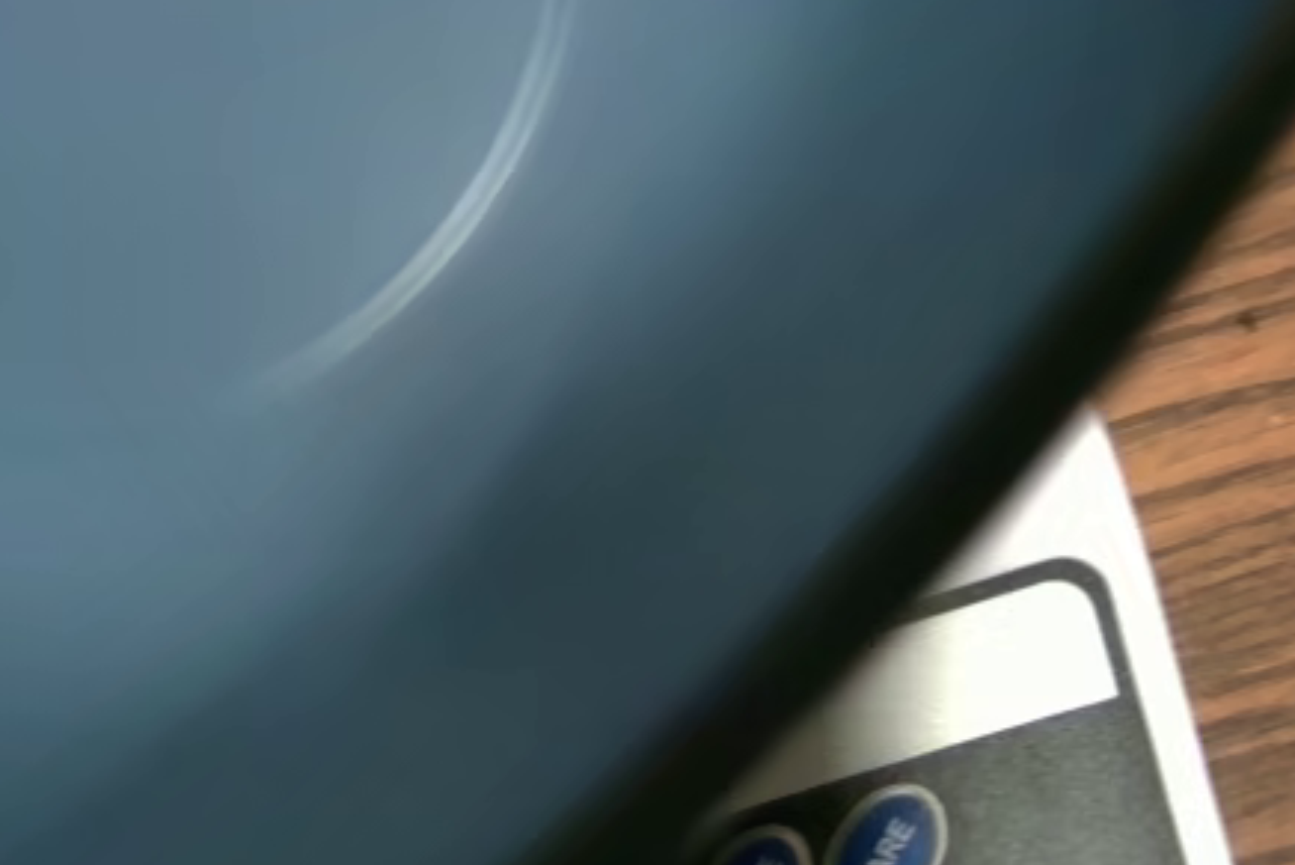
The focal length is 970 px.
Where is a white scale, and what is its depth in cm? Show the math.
Pixel: (978, 863)
Opposite edges: (723, 856), (1193, 727)
Size in the image = sqrt((1193 - 723)**2 + (856 - 727)**2) = 487 px
True size ~ 5.0 cm
Distance = focal length * true size / size in the image = 970 * 5.0 / 487 = 10.0 cm
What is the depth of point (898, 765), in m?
0.10
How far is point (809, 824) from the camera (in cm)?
10.0
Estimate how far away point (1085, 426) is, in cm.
9.8
